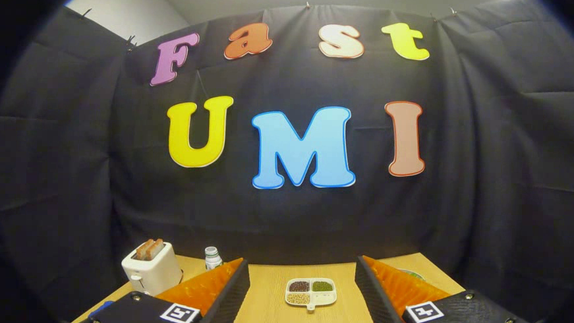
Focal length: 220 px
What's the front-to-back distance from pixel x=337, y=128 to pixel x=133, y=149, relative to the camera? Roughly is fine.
8 cm.
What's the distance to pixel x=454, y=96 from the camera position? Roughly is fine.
47 cm.
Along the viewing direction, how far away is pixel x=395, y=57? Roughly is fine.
49 cm.
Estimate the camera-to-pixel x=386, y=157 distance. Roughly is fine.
49 cm.
